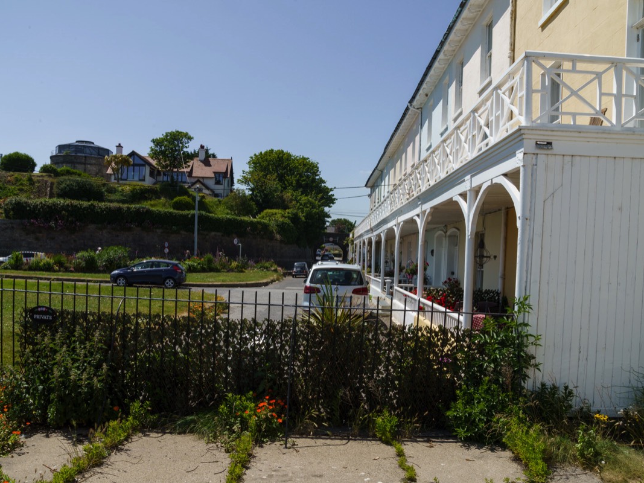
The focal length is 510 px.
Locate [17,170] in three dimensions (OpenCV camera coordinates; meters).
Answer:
(-33.26, -7.74, 54.82)

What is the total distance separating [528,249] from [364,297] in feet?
7.24

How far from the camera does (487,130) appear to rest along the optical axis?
7.23 metres

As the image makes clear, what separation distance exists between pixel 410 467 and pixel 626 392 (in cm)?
279

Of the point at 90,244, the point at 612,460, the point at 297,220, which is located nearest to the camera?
the point at 612,460

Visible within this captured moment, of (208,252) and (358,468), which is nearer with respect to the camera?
(358,468)

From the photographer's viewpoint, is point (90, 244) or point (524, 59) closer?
point (524, 59)

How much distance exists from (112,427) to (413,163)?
17.0 m

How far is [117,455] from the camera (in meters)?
4.72

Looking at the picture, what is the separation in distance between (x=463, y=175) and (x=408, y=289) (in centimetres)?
878

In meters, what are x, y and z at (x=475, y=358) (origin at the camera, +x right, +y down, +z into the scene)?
(1.67, 1.27, 5.54)

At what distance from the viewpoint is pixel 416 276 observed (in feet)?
60.5

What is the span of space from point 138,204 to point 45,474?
4146 cm

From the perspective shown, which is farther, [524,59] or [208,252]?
[208,252]

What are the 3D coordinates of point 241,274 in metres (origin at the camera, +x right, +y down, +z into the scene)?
(-5.23, 2.13, 32.80)

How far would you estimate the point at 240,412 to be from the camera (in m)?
5.35

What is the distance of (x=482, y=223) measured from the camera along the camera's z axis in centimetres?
1292

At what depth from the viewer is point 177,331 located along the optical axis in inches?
230

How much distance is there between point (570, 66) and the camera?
29.8 feet

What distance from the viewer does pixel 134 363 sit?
5738mm

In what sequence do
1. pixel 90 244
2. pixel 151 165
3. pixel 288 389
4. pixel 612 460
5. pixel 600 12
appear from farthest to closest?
pixel 151 165, pixel 90 244, pixel 600 12, pixel 288 389, pixel 612 460

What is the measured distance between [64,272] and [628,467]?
27.5m

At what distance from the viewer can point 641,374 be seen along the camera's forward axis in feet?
18.4
